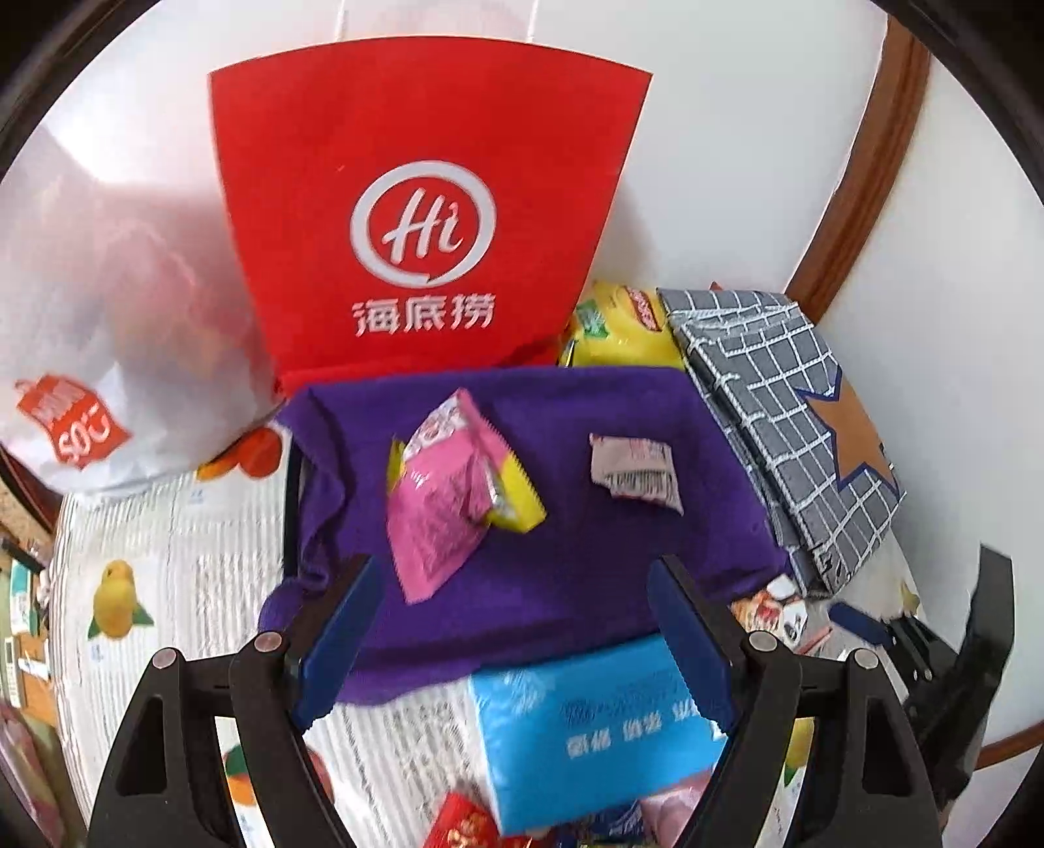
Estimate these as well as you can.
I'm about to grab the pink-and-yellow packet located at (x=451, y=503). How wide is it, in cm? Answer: 9.3cm, roughly.
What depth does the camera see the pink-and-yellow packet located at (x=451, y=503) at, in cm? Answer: Approximately 21.9cm.
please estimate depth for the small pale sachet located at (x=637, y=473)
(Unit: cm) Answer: The camera is 28.8cm from the small pale sachet located at (x=637, y=473).
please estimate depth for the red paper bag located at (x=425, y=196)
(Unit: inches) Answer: That's 7.3in.
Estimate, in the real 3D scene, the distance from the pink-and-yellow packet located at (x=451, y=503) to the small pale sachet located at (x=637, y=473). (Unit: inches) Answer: Somewhere around 5.7in.
